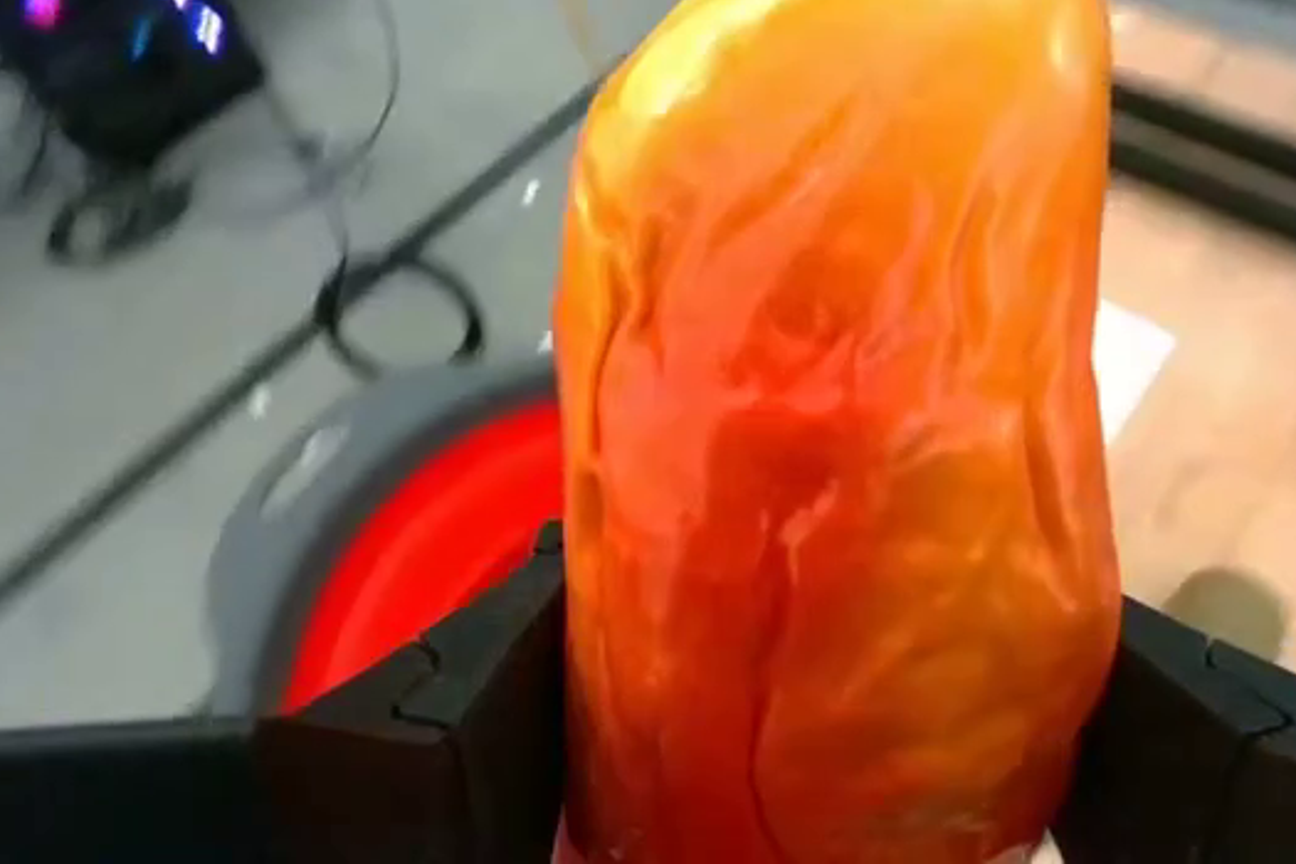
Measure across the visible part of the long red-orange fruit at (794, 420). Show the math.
Real size ~ 4.8 cm
Edge pixels: (560, 425), (1096, 415)
Apparent size = sqrt((1096 - 560)**2 + (425 - 415)**2) = 536 px
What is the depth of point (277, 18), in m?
2.285
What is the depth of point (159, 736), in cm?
3.6
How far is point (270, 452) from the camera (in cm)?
153.6
